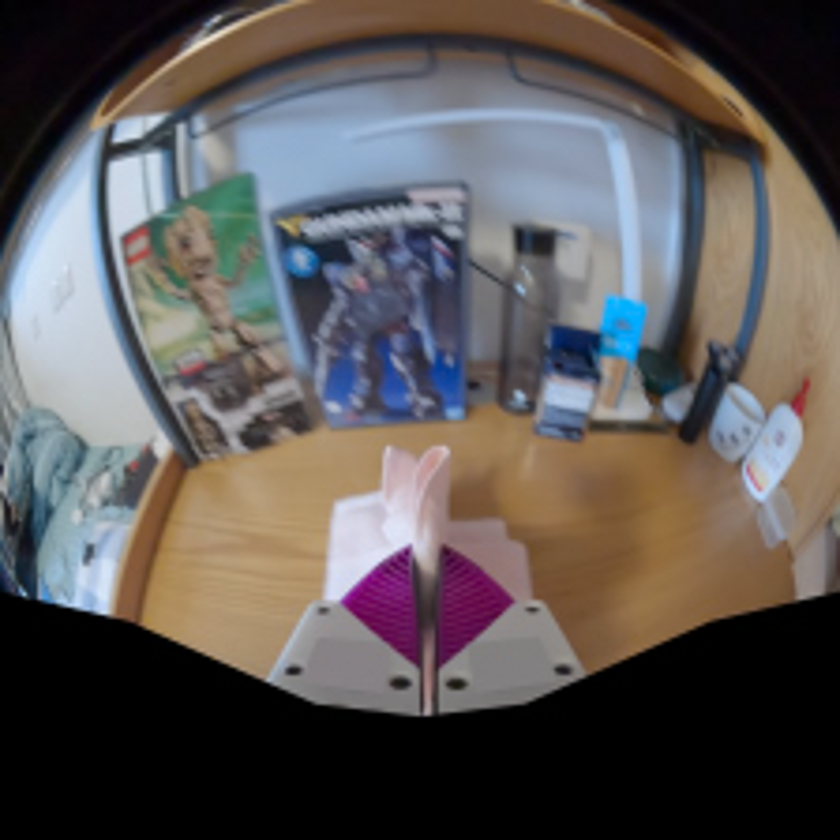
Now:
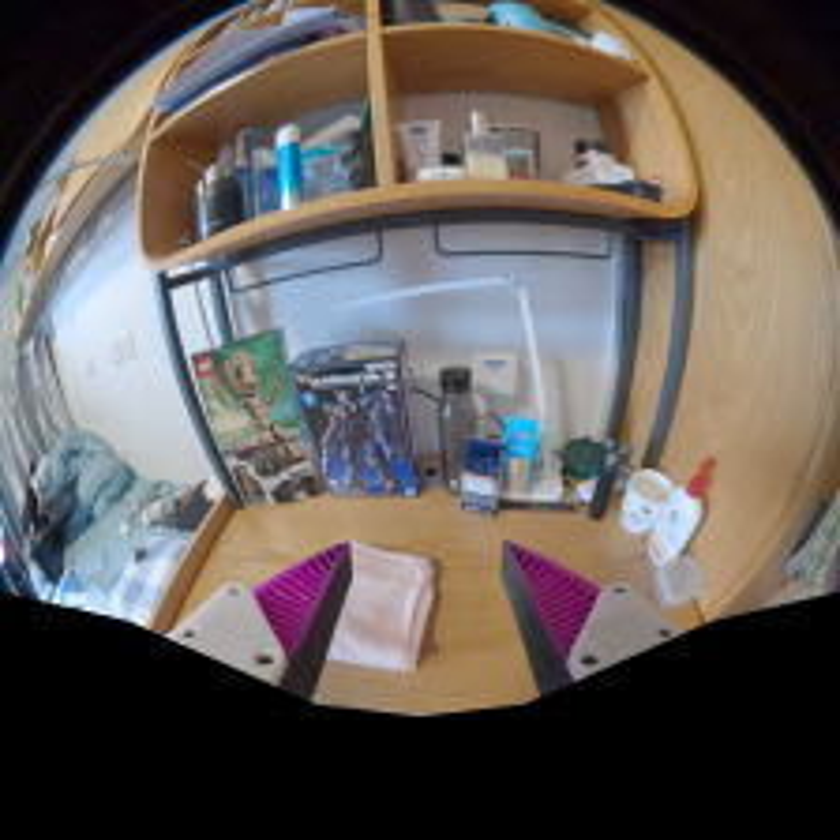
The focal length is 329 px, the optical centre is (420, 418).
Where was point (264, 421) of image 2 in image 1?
[222, 317]
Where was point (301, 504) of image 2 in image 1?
[284, 448]
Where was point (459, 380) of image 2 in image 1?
[541, 237]
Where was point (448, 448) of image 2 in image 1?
[514, 341]
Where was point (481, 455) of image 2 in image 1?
[566, 352]
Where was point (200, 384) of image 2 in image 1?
[128, 275]
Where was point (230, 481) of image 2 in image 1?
[177, 426]
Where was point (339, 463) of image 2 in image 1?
[346, 372]
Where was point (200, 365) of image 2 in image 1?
[131, 246]
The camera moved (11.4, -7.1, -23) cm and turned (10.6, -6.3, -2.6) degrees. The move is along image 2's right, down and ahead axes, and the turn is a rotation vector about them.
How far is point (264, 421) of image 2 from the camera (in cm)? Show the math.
Match in image 1: (222, 317)
Lens distortion: too large to triangulate
Depth ≈ 59.8 cm
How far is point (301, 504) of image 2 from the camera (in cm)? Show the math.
Match in image 1: (284, 448)
Lens distortion: too large to triangulate
Depth ≈ 67.5 cm
